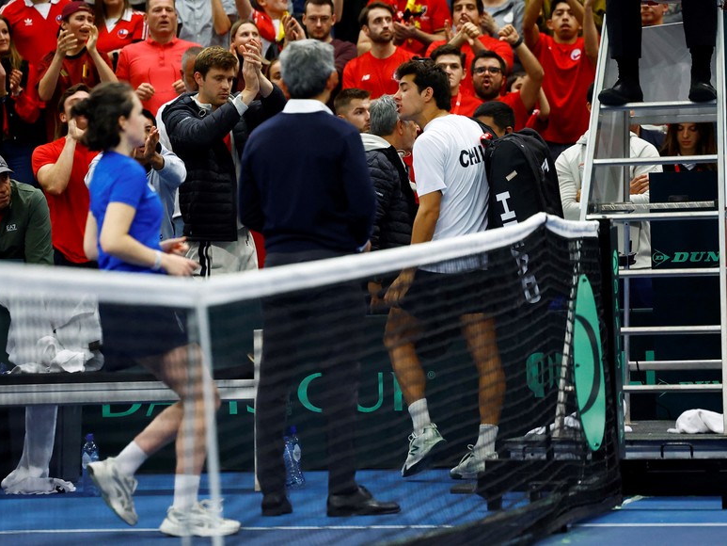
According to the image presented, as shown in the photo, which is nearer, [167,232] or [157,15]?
[167,232]

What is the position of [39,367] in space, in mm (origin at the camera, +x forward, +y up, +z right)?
(16461, -619, -2124)

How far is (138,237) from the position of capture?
1091 centimetres

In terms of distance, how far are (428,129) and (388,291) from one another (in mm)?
4548

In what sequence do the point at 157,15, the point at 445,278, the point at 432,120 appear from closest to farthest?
the point at 445,278 → the point at 432,120 → the point at 157,15

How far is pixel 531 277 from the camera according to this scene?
12324mm

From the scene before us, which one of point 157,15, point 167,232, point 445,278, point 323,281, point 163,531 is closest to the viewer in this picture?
point 323,281

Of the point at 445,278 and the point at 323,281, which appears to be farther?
the point at 445,278

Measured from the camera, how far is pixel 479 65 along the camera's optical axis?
2236cm

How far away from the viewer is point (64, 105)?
1998 centimetres

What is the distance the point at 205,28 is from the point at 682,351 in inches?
363

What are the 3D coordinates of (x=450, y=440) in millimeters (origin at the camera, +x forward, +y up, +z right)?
(16065, -1066, 552)

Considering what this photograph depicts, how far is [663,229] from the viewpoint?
59.3ft

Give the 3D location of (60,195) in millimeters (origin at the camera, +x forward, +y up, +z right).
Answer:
(20381, 629, -2454)

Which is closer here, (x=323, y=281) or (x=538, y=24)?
(x=323, y=281)

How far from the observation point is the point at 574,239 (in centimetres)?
1325

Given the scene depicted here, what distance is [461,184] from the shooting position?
15.3 m

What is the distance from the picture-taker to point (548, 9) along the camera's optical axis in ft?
85.5

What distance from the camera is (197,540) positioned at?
9498 mm

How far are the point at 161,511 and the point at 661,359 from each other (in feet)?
23.6

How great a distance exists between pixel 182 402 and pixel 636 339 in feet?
36.6

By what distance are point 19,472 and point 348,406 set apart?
6050mm

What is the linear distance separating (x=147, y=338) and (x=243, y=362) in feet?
24.6
